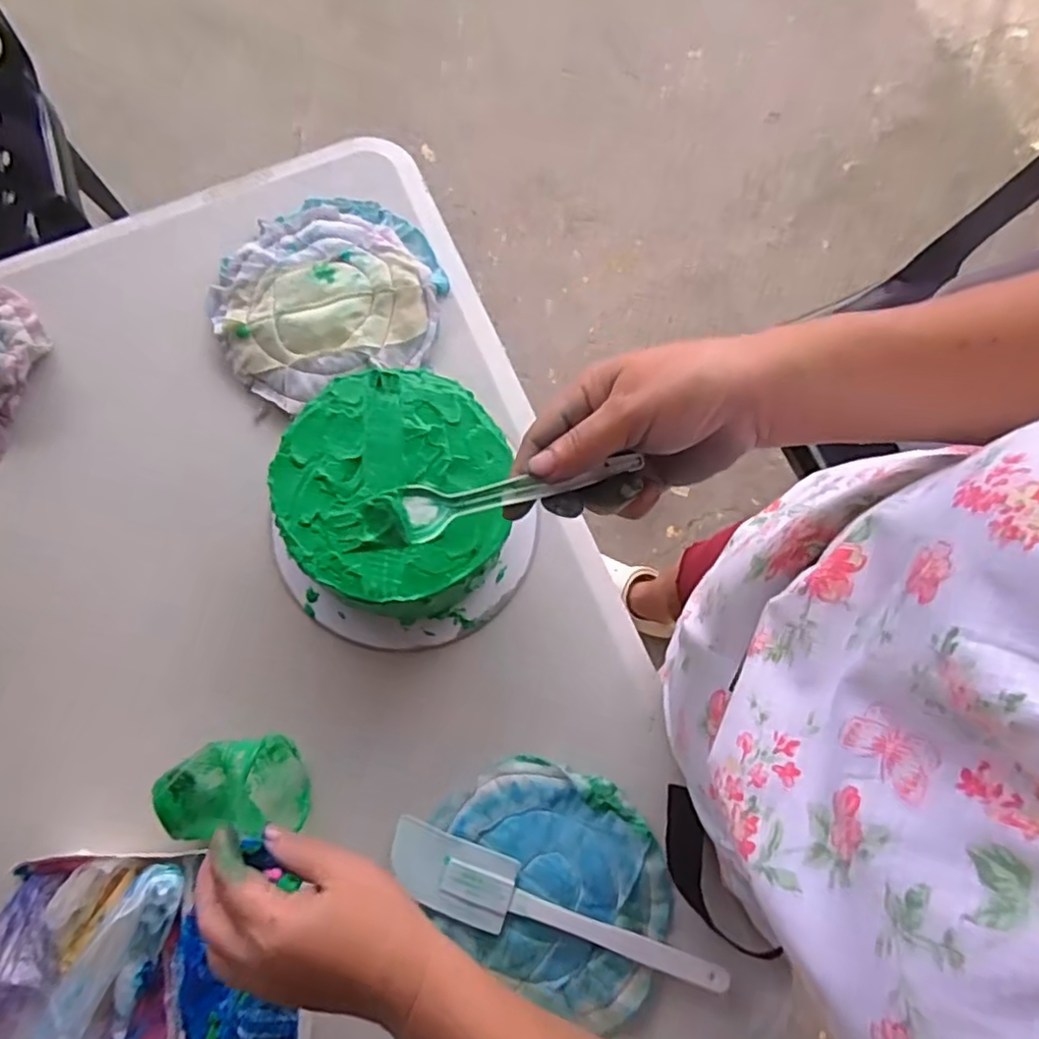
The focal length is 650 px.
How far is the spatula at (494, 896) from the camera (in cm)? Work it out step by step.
Opposite edges: (390, 851), (728, 992)
Real size ≈ 23.9 cm
Apparent size = √((728 − 390)² + (992 − 851)²) = 366 px
Depth = focal length × real size / apparent size = 650 × 23.9 / 366 = 42.4 cm
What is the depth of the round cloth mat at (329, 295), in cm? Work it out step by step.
Opposite edges: (215, 339), (435, 255)
Real size ≈ 18.4 cm
Apparent size = √((435 − 215)² + (339 − 255)²) = 235 px
Depth = focal length × real size / apparent size = 650 × 18.4 / 235 = 50.9 cm
